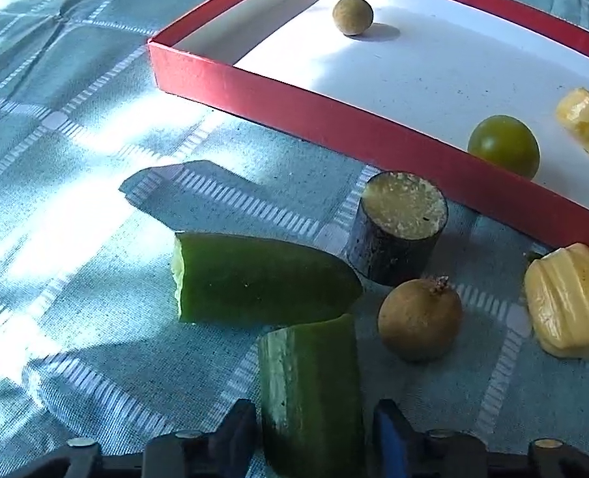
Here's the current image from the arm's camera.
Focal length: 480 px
What depth would a depth sensor at the camera report for the surface at [565, 309]? -> 17.0 cm
Please tell me the depth of the surface at [120, 108] as seen from the camera. -> 26.5 cm
the depth at the surface at [547, 394]? -> 16.6 cm
Determine whether the surface at [217, 249] or the surface at [284, 60] is closer to the camera. -> The surface at [217, 249]
Would the surface at [318, 256] be more than 8 cm from the camera in this shot? -> Yes
I'd like to know the distance between the surface at [547, 394] and the surface at [217, 249]. -> 13.9 cm
